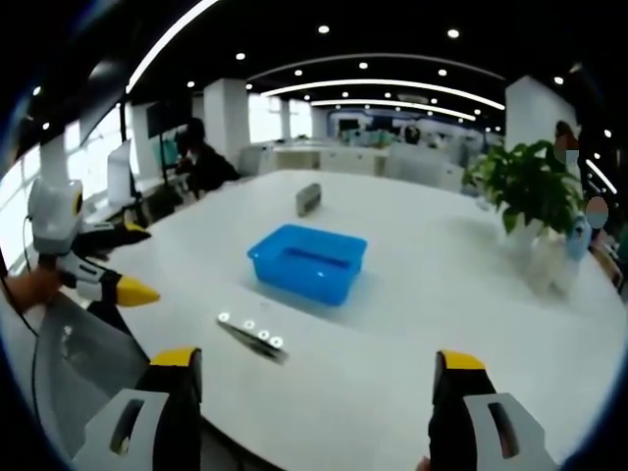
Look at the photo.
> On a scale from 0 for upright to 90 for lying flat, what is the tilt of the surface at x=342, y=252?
9 deg
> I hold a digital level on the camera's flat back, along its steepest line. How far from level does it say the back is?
62 deg
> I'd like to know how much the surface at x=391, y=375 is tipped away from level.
0 deg
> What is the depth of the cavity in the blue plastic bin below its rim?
2.0 inches
